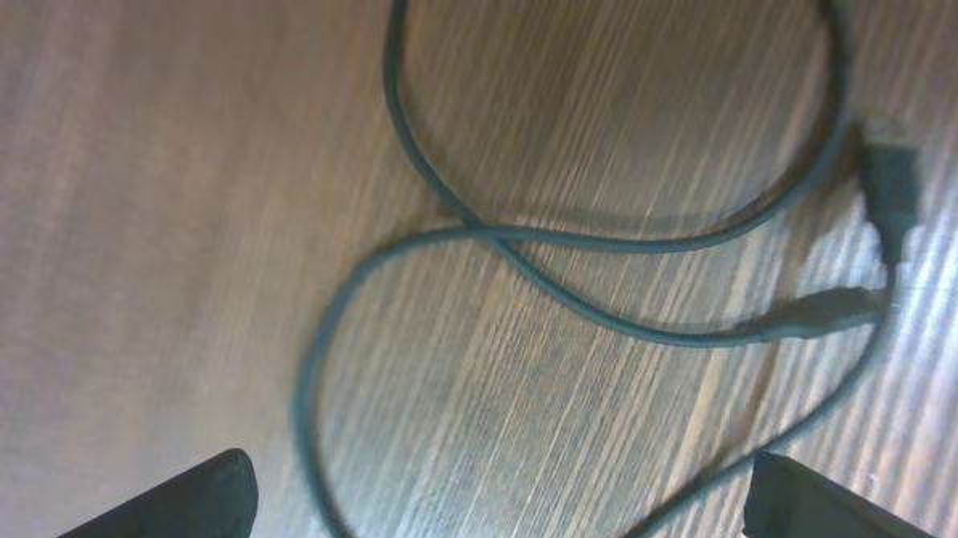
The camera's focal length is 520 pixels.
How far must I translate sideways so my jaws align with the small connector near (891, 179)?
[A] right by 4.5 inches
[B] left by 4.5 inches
A
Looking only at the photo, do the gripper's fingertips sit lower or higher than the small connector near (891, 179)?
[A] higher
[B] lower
B
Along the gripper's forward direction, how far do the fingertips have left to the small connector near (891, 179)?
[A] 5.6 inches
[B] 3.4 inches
B
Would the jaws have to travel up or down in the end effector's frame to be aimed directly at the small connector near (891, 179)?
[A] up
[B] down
A
